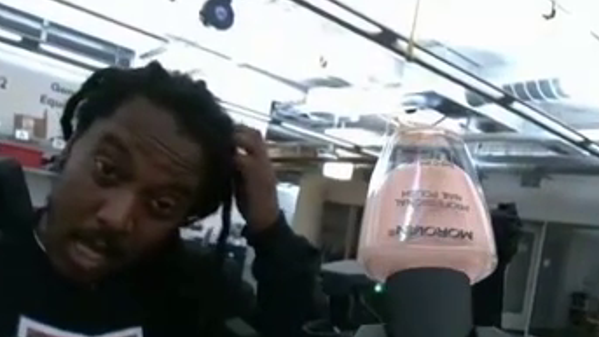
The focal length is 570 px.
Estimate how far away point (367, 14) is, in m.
4.049
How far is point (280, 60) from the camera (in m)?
4.622
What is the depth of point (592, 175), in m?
5.166
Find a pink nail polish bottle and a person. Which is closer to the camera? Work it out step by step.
Pink nail polish bottle: pixel (426, 203), depth ≈ 10.8 cm
Person: pixel (95, 318), depth ≈ 58.3 cm
Depths: 10.8 < 58.3
Closer: pink nail polish bottle
